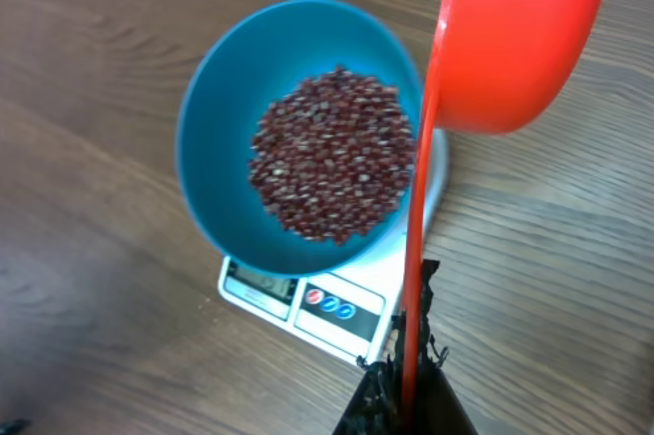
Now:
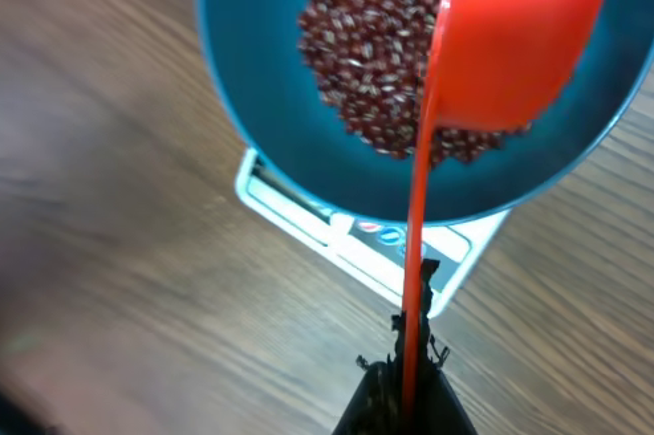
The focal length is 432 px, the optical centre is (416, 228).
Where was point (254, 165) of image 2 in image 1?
[228, 268]
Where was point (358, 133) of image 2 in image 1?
[291, 228]
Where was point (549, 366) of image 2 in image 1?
[469, 392]
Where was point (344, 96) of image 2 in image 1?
[279, 205]
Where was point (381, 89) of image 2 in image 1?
[300, 197]
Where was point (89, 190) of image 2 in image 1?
[109, 310]
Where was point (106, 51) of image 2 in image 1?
[125, 206]
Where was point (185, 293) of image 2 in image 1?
[182, 383]
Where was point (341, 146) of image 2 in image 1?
[280, 240]
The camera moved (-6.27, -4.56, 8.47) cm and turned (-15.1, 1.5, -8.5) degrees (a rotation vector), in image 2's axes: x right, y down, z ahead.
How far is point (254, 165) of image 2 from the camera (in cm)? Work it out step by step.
Same point in image 1: (228, 268)
Lens distortion: small
With the camera's turn undone = (228, 268) rotated by (15.1, -1.5, 8.5) degrees = (215, 123)
Disparity in y = 123 - 165 = -42 px
Pixels from centre = 123 - 228 = -105 px
Depth = (focal length * move down - pixels from centre * move ahead) / disparity = (432 * (-4.56) - (-105) * 8.47) / (-42) = (-1969.92 - (-889.35)) / (-42) = -1080.57 / (-42) = 25.7 cm
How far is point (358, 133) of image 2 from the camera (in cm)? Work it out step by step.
Same point in image 1: (291, 228)
Lens distortion: small
With the camera's turn undone = (291, 228) rotated by (15.1, -1.5, 8.5) degrees = (283, 91)
Disparity in x = 283 - 358 = -75 px
Pixels from centre = 283 - 416 = -133 px
Depth = (focal length * move right - pixels from centre * move ahead) / disparity = (432 * (-6.27) - (-133) * 8.47) / (-75) = (-2708.64 - (-1126.51)) / (-75) = -1582.13 / (-75) = 21.1 cm
